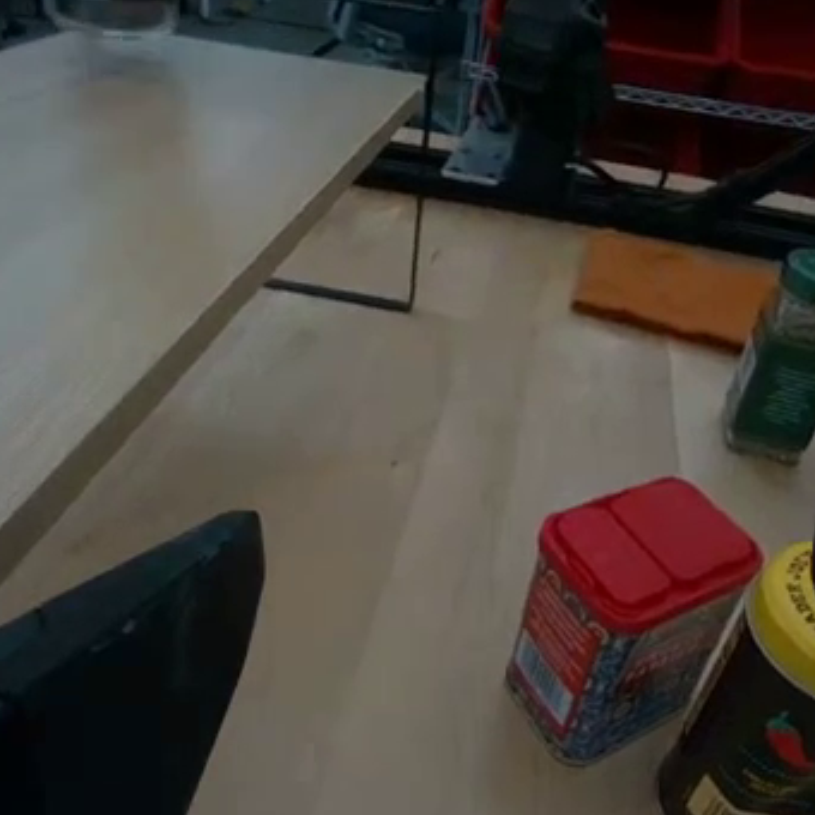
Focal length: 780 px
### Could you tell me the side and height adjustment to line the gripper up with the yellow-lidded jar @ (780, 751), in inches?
right: 2.8 inches; down: 3.9 inches

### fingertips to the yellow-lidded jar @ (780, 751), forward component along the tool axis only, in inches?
2.6 inches

